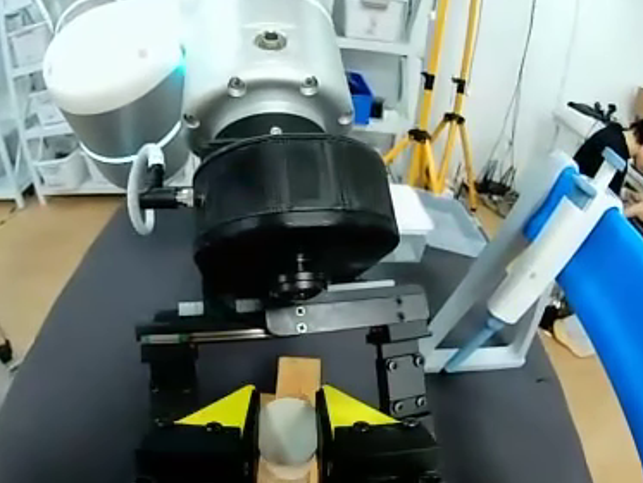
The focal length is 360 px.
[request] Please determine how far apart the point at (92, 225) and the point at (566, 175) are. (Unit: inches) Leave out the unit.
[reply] 85.5
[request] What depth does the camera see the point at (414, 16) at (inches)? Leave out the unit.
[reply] 67.9
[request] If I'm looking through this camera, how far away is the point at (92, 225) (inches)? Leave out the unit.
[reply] 70.8
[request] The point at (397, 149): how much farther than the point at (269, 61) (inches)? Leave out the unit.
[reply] 62.1
